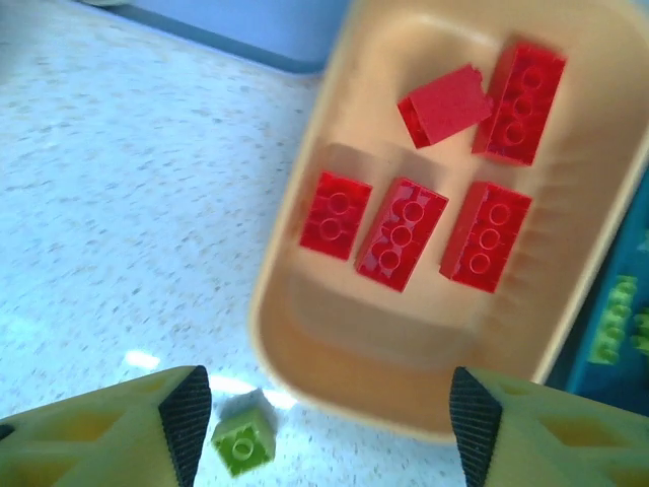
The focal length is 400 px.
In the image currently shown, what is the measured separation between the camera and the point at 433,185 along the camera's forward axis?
0.839 feet

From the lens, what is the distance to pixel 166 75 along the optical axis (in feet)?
0.792

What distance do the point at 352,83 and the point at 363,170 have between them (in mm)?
53

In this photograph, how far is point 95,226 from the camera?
0.254 meters

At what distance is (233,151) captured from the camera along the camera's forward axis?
0.822 ft

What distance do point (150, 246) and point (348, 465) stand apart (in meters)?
0.212

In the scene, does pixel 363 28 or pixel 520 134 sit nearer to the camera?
pixel 363 28

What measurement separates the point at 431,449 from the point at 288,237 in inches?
7.71

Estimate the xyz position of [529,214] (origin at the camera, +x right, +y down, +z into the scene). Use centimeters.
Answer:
(13.4, -1.9, 25.6)

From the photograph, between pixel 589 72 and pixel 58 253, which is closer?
pixel 589 72

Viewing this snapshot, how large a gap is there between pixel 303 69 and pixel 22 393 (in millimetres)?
289

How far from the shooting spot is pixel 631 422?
0.065m

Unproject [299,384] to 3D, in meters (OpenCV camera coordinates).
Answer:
(-0.013, 0.076, 0.212)

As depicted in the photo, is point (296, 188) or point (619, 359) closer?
point (296, 188)

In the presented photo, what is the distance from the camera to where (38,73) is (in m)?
0.238

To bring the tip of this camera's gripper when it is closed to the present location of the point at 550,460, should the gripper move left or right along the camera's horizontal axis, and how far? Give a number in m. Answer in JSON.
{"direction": "right", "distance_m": 0.030}

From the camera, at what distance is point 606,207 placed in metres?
0.205

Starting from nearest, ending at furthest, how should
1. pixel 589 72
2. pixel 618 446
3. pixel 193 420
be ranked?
pixel 618 446 < pixel 193 420 < pixel 589 72

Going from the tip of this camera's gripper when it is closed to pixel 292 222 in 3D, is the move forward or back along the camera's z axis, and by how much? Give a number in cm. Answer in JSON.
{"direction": "forward", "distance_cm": 12.3}

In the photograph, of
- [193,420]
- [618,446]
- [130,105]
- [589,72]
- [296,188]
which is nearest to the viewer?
[618,446]

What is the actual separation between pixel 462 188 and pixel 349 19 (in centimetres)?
12.8

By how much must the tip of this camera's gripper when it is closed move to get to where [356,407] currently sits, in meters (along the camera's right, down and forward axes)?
(0.016, 0.056, 0.123)

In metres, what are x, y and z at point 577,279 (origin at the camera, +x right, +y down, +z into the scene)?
(0.135, 0.019, 0.208)

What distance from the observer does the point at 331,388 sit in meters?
0.222

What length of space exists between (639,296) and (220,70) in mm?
323

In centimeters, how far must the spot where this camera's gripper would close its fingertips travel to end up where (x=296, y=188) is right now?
11.6

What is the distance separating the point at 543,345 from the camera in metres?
0.217
